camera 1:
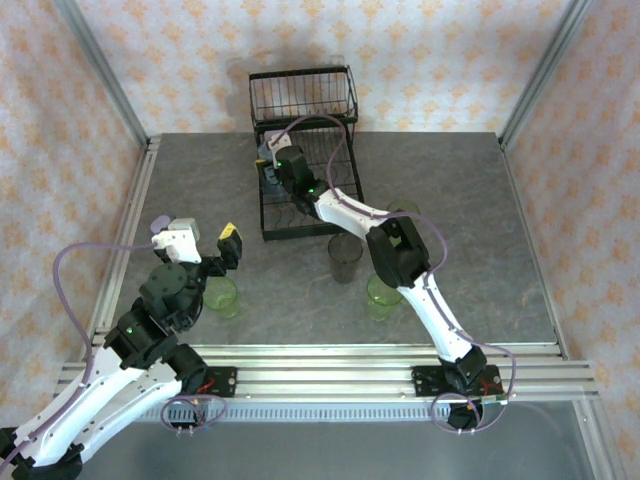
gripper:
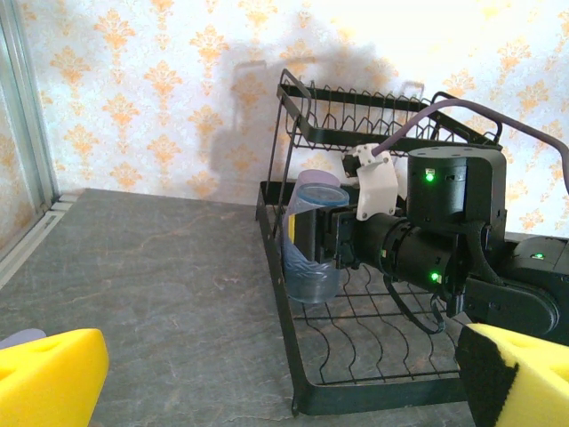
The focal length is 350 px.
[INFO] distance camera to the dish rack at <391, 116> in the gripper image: 62.6cm
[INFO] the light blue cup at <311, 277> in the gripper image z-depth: 42.4cm
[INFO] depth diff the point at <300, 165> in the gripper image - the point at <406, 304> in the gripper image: 16.7cm
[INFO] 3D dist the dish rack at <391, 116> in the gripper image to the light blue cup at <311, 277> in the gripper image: 36.1cm
